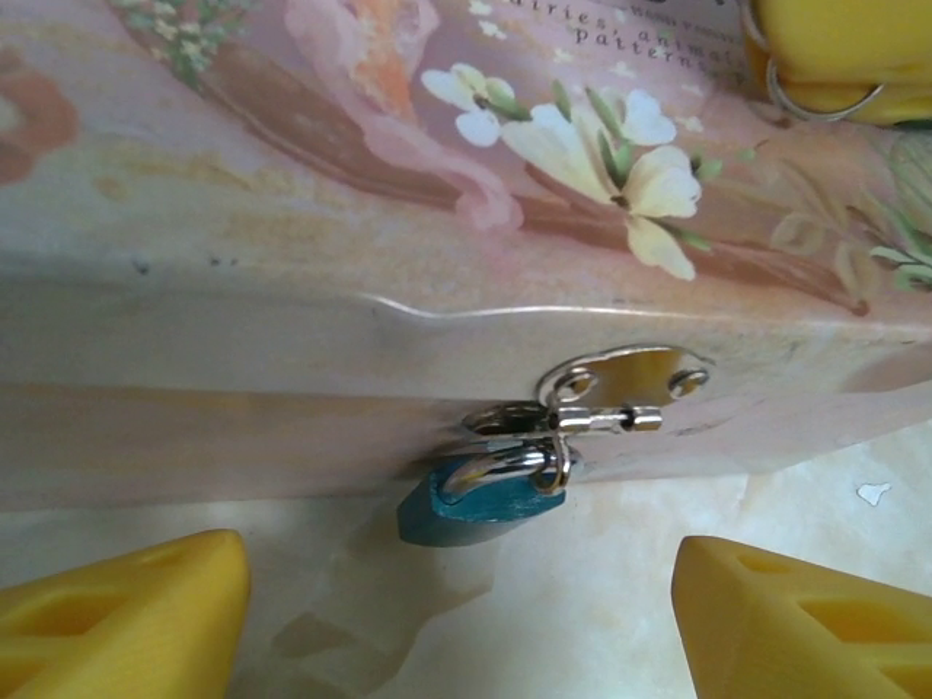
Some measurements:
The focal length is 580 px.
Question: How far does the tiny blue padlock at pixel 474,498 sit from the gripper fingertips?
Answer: roughly 12 millimeters

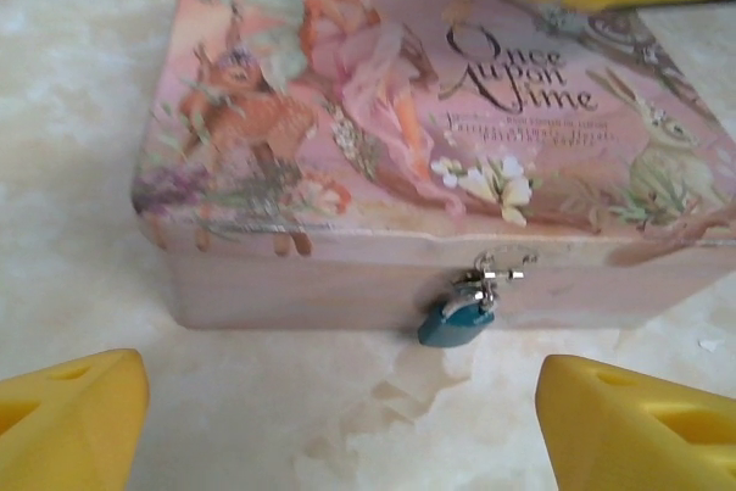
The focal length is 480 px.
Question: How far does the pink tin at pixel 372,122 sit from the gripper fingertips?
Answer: roughly 107 millimeters

